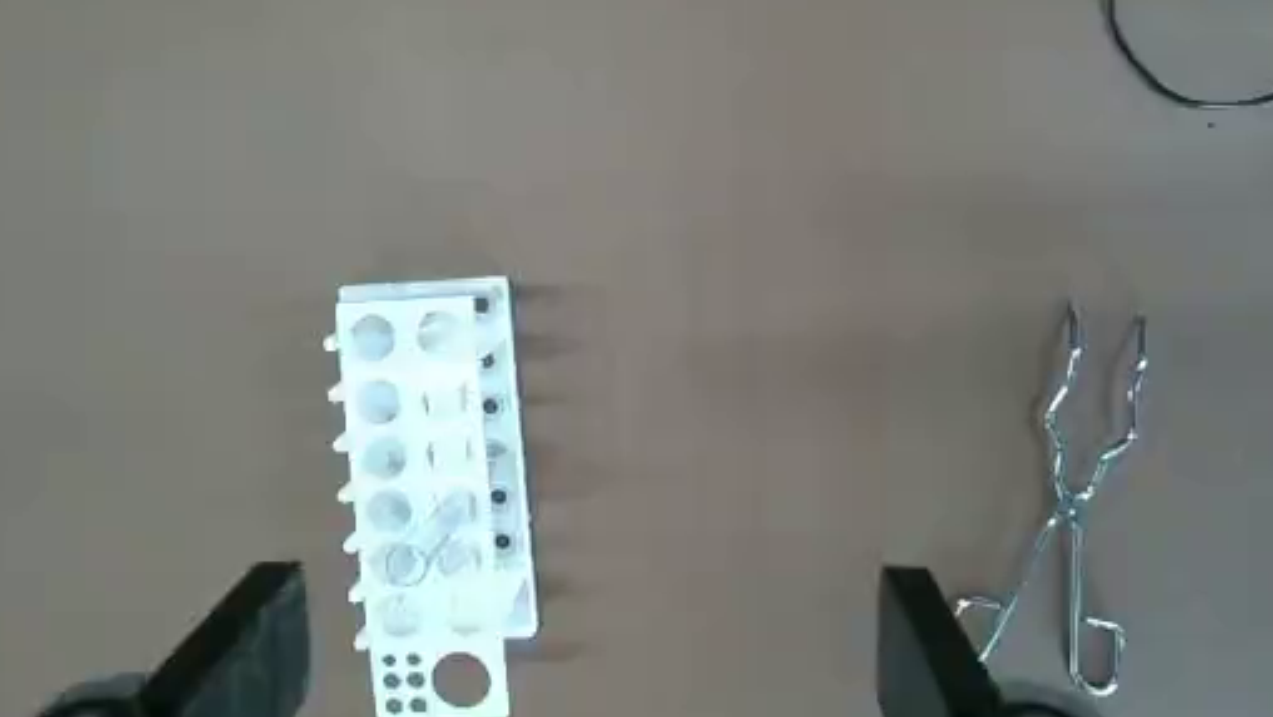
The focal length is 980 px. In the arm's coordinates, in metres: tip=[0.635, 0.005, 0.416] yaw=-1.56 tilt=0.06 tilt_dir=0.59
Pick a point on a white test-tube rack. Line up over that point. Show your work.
White test-tube rack: at (434, 500)
Where the gripper would land: (673, 297)
Error right in the picture: about -0.119 m
Error up in the picture: about -0.094 m
Picture right, in the arm's axes = (cos(yaw), sin(yaw)) = (cos(-1.56), sin(-1.56)) = (0.011, -1.000)
Picture up, in the arm's axes = (-sin(yaw), cos(yaw)) = (1.000, 0.011)
Move = error right * picture right + error up * picture up = -0.119 * (0.011, -1.000) + (-0.094) * (1.000, 0.011) = (-0.095, 0.118) m
Target = tip + move = (0.635, 0.005) + (-0.095, 0.118) = (0.540, 0.123) m
Length of the move = sqrt((-0.095)^2 + 0.118^2) = 0.151 m
Already lined up (within 0.02 m)? 0.151 >= 0.02, so no
